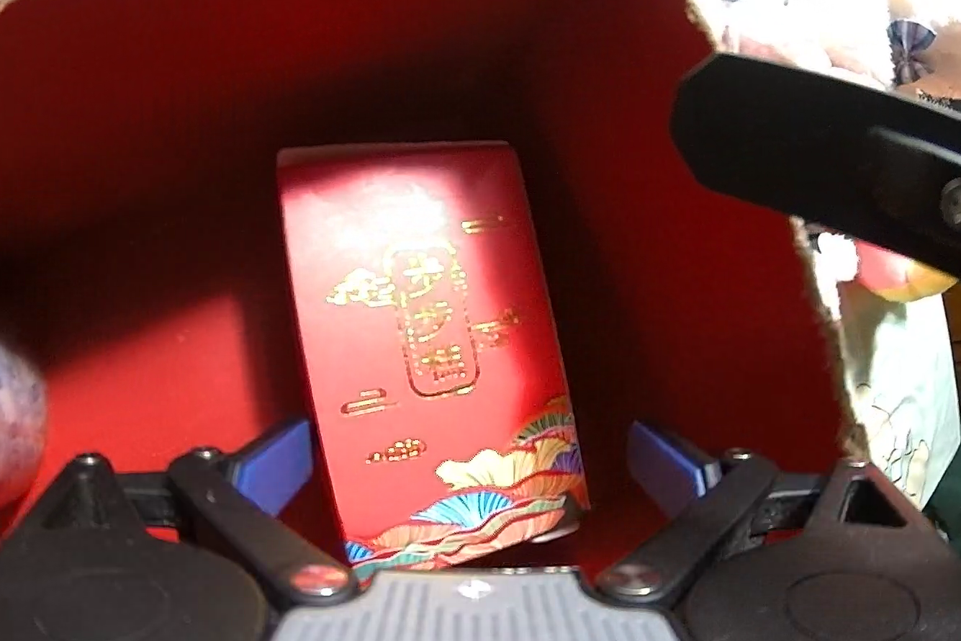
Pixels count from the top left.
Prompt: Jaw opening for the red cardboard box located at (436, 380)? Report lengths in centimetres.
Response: Approx. 7.1 centimetres

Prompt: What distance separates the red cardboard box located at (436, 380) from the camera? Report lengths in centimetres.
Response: Approx. 14.3 centimetres

